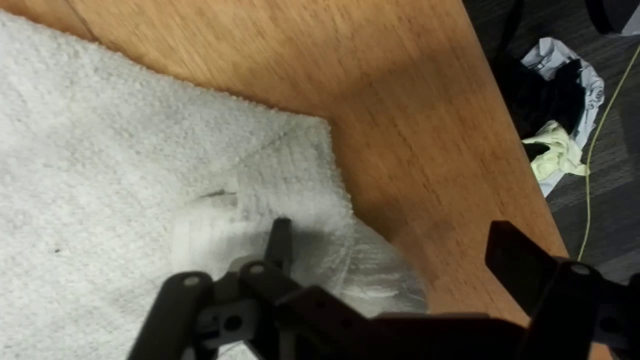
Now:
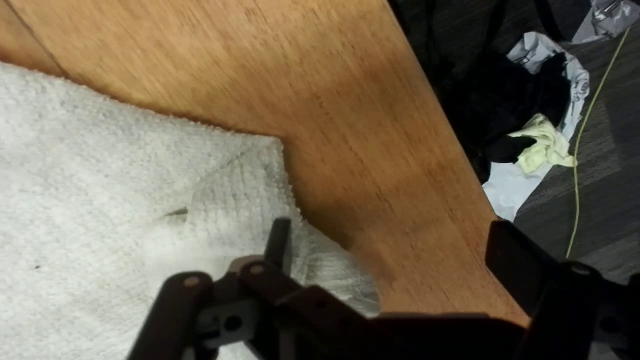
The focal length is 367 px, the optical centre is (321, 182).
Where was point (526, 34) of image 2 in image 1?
[541, 39]
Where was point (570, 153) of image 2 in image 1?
[582, 161]
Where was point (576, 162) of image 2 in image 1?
[589, 171]
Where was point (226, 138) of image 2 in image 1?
[269, 115]
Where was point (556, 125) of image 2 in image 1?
[569, 132]
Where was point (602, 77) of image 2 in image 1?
[617, 85]
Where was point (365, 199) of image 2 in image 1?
[411, 189]
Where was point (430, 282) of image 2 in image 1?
[474, 282]
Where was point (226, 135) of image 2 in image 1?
[270, 113]
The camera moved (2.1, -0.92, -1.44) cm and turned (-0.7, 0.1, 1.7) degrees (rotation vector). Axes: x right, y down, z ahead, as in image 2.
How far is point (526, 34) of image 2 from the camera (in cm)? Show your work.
In image 1: (541, 39)
Lens distortion: small
With the camera's turn undone = (541, 39) rotated by (0.7, -0.1, -1.7) degrees = (537, 27)
Shift in x = 537 - 526 = 11 px
Pixels from centre = 537 - 321 = 216 px
Depth = (focal length · move right - pixels from centre · move ahead) / shift = (367 · 2.1 - 216 · (-1.44)) / 11 = (770.7 - (-311.04)) / 11 = 1081.74 / 11 = 98.3 cm
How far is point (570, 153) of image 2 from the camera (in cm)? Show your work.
In image 1: (582, 161)
Lens distortion: small
With the camera's turn undone = (582, 161) rotated by (0.7, -0.1, -1.7) degrees = (580, 149)
Shift in x = 580 - 570 = 10 px
Pixels from centre = 580 - 321 = 259 px
Depth = (focal length · move right - pixels from centre · move ahead) / shift = (367 · 2.1 - 259 · (-1.44)) / 10 = (770.7 - (-372.96)) / 10 = 1143.66 / 10 = 114.4 cm
